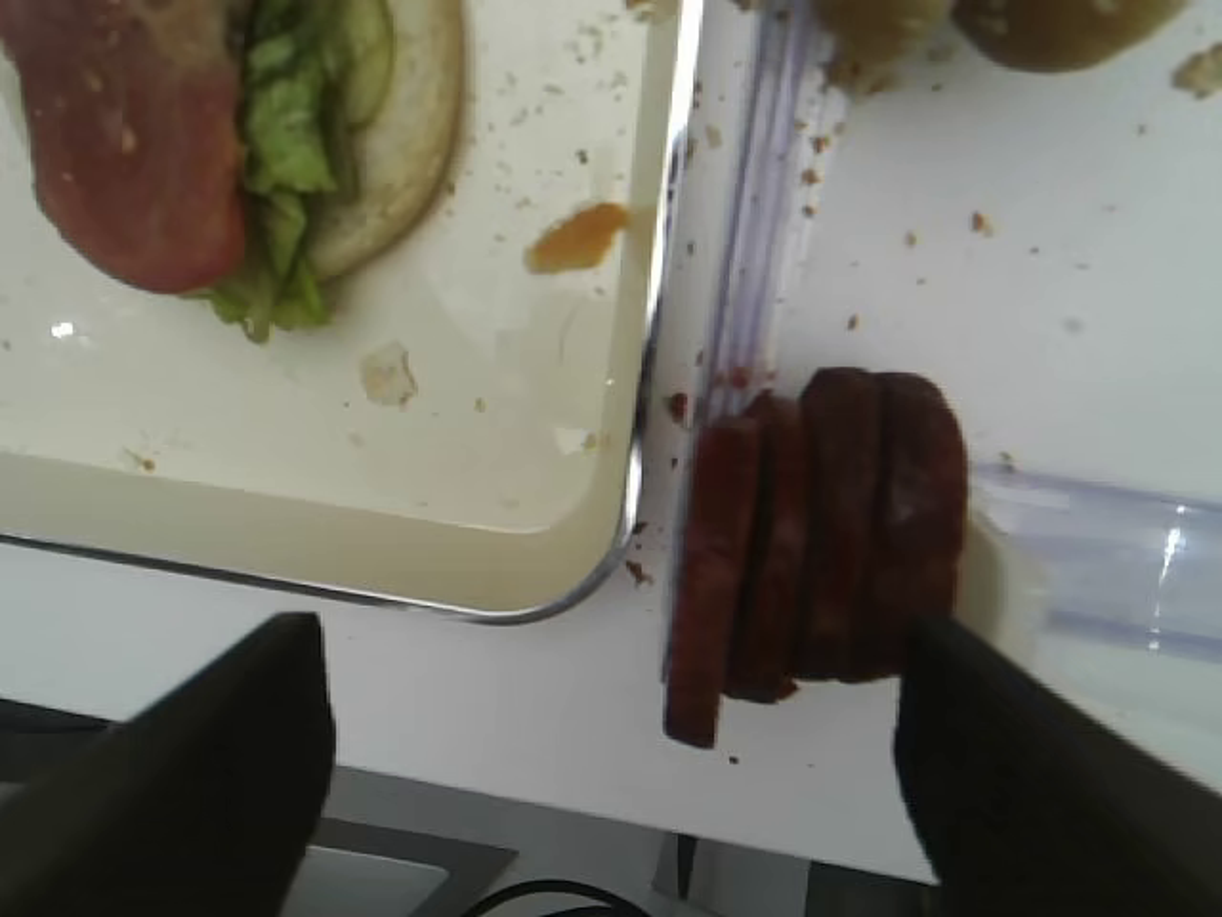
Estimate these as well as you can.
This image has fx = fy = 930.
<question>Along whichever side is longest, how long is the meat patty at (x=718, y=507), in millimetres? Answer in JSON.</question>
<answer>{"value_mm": 54}</answer>
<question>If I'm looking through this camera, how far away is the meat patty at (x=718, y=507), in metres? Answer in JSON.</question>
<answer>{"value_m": 0.144}</answer>
